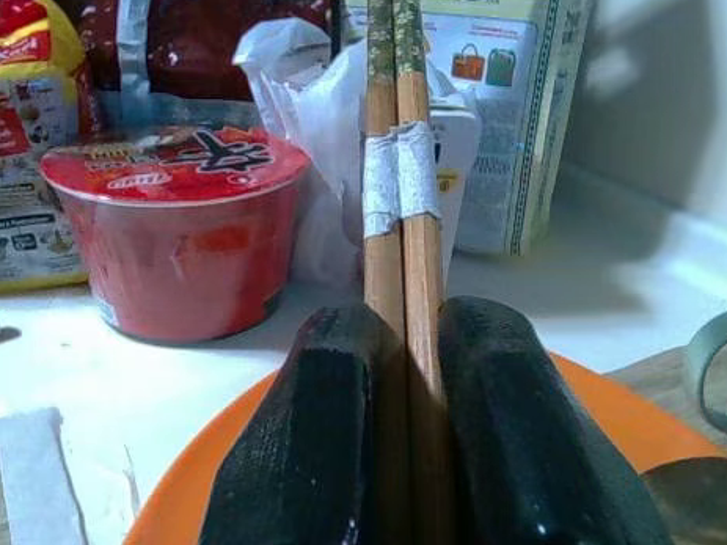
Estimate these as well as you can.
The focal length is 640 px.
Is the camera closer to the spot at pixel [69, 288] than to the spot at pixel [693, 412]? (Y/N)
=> N.
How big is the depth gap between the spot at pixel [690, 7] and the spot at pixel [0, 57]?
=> I'd say 2.7 in.
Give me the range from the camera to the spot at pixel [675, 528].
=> Roughly 8.7 in.
